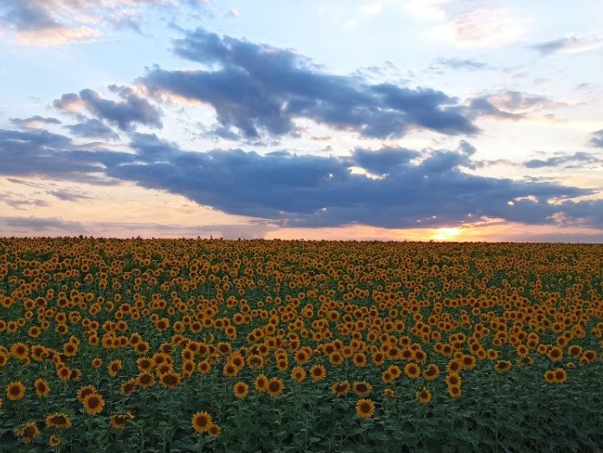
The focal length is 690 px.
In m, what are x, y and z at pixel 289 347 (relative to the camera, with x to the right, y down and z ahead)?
(-0.22, 2.02, 11.57)

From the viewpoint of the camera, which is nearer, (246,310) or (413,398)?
(413,398)

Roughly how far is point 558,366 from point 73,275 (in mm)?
15105

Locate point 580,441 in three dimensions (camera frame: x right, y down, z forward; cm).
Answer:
(411, 319, 1075)

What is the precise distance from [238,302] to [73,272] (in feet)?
20.9

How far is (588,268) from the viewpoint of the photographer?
3056cm

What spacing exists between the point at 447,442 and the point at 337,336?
5323 mm

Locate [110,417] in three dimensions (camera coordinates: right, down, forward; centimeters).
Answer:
(-229, 228, 813)

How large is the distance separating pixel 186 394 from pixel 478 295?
1401 cm

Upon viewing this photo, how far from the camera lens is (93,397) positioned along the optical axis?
743 cm

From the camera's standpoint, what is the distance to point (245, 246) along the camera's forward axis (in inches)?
1368

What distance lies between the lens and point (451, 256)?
111 ft

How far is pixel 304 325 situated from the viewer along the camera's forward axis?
46.3ft

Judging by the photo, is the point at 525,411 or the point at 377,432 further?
the point at 525,411

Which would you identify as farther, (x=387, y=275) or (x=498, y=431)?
(x=387, y=275)

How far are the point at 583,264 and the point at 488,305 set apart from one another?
56.4 feet

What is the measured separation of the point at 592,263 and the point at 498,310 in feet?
51.0

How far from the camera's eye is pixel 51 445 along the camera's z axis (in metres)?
6.85

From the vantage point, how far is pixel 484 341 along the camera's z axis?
15.1m

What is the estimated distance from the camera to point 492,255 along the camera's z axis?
36750 millimetres

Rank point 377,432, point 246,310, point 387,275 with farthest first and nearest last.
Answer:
point 387,275
point 246,310
point 377,432

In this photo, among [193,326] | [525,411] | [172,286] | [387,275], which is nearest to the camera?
[525,411]

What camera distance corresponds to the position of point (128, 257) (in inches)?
1072
